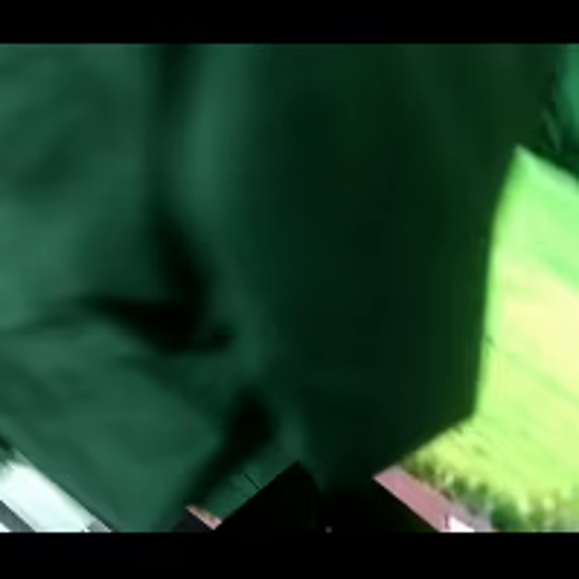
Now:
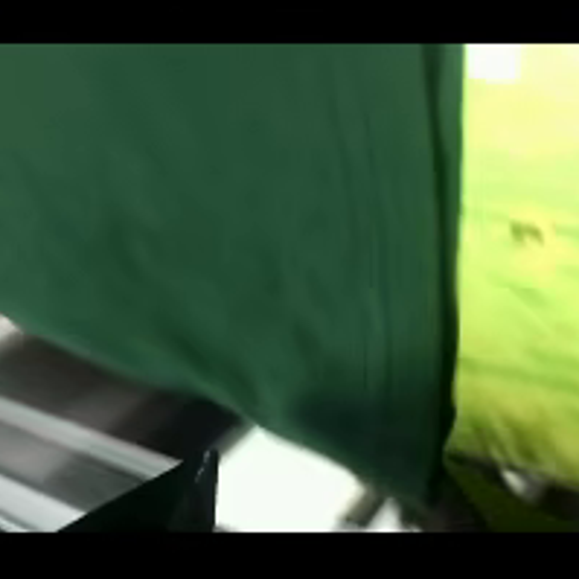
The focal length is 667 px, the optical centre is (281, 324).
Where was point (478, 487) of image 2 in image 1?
on the gripper
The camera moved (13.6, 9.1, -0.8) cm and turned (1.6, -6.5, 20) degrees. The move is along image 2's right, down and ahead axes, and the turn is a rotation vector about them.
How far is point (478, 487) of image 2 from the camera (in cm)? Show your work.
Match in image 1: it moves with the camera, so can't triangulate
Estimated depth: about 16.3 cm
